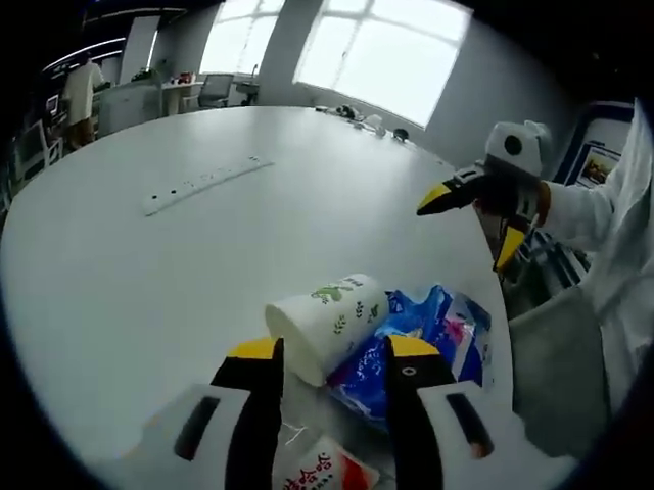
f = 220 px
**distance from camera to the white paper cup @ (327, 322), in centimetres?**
about 12.5 centimetres

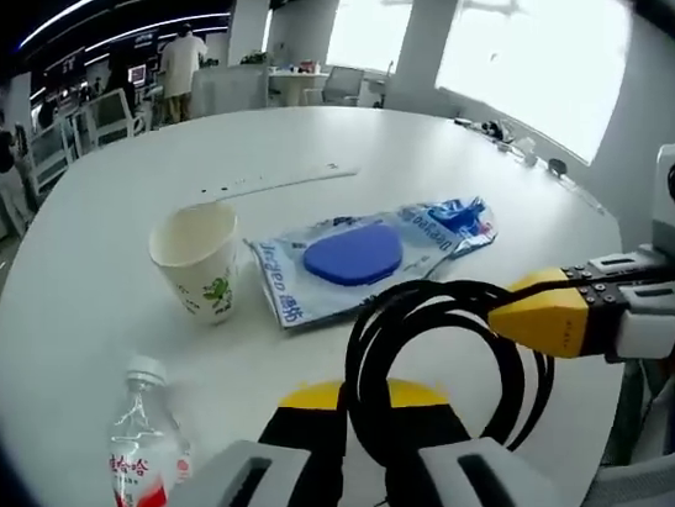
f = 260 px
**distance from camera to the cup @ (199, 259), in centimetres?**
about 15.0 centimetres

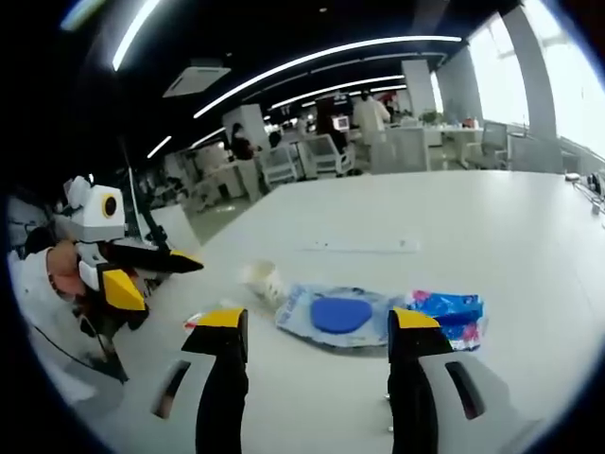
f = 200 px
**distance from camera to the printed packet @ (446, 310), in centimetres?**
about 23.6 centimetres

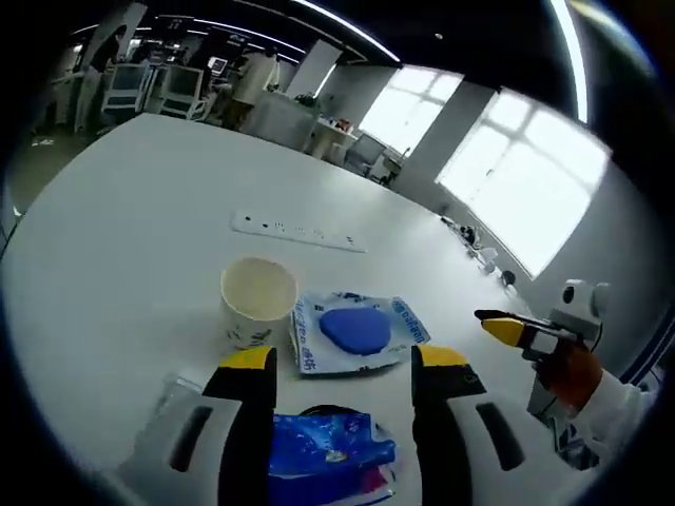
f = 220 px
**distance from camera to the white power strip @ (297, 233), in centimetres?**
about 41.4 centimetres

